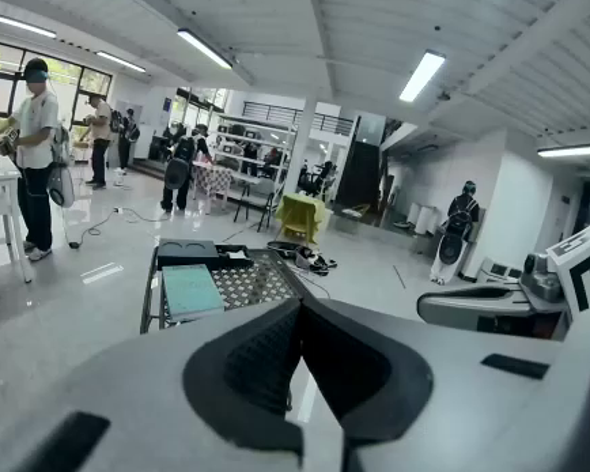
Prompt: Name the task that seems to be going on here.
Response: Possibly handling items at a metal table, though it's unclear

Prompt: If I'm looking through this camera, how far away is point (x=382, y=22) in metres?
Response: About 1.33 m.

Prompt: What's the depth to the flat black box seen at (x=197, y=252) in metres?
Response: It's roughly 0.81 m from the lens.

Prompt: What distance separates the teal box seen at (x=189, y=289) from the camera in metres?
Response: I'd say 0.66 m.

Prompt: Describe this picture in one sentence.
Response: A gripper's camera looks out over a bright, open room with a glossy floor, where several people wearing backpack-like gear stand around near tables and shelves.

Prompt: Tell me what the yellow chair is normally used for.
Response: It is used for sitting on.

